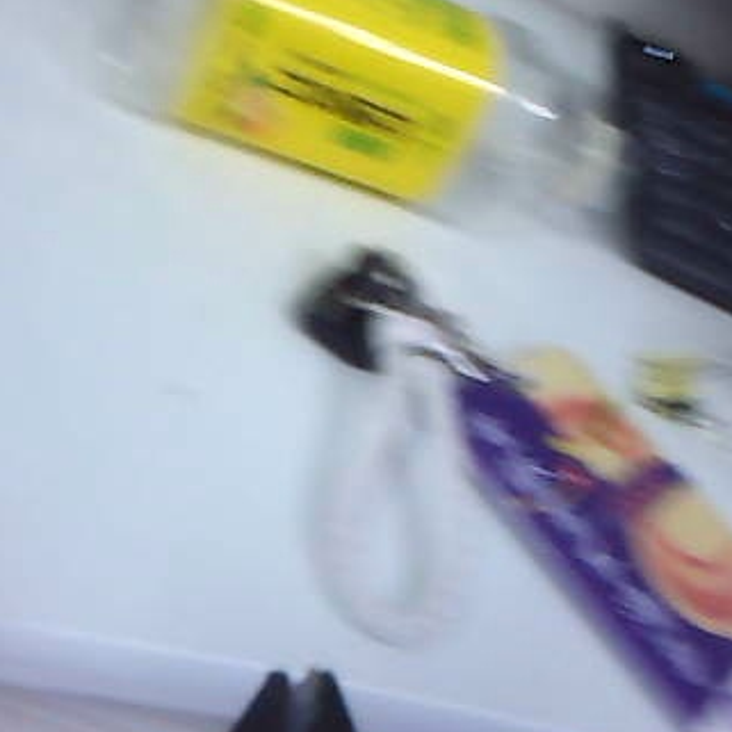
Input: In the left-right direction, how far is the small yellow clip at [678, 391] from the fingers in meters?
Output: Right: 0.095 metres.
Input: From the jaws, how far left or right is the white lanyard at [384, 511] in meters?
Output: Right: 0.003 metres.
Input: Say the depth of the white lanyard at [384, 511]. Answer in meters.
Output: 0.234 metres.
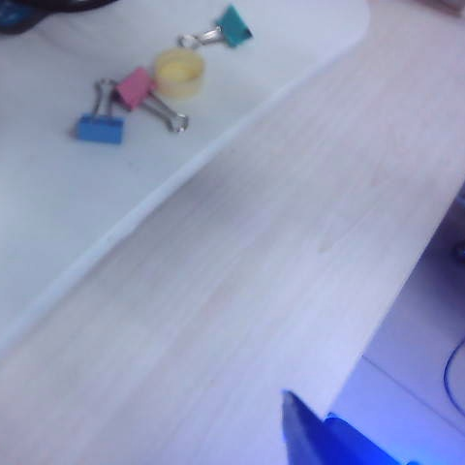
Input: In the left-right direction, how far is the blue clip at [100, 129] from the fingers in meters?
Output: Left: 0.033 metres.
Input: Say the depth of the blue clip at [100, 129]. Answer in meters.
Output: 0.256 metres.
